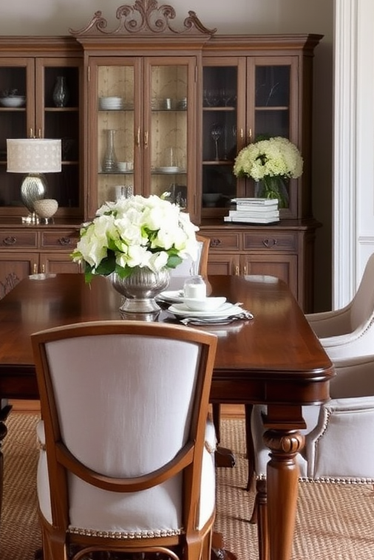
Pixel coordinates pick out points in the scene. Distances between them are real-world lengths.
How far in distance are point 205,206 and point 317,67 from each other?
3.90 ft

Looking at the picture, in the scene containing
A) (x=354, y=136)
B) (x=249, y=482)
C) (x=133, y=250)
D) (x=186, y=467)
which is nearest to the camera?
(x=186, y=467)

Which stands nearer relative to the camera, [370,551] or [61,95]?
[370,551]

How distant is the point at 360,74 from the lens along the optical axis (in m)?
5.09

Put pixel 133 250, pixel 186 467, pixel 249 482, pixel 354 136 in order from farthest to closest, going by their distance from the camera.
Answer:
pixel 354 136 > pixel 249 482 > pixel 133 250 > pixel 186 467

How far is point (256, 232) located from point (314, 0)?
5.10ft

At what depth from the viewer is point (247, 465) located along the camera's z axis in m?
4.19

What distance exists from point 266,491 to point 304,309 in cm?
269

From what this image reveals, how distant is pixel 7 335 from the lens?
2.92 m

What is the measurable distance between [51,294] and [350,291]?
210 centimetres

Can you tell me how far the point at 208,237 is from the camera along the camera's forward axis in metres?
5.39

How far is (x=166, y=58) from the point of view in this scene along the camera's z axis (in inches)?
212

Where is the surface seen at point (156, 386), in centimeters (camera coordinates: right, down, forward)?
(-7, 25, 232)

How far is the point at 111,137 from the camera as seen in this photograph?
17.9 feet

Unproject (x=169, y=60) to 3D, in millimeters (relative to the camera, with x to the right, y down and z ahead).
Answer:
(-94, -1214, 5385)

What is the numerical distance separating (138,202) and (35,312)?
0.56m

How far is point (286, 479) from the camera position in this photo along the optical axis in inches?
106

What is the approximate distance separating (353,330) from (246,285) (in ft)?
1.49

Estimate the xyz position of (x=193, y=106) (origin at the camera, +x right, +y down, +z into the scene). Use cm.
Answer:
(4, -96, 539)

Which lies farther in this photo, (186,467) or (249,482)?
(249,482)

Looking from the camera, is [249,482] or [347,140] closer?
[249,482]

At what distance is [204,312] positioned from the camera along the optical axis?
3.15 m

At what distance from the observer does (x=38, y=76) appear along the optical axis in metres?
5.46
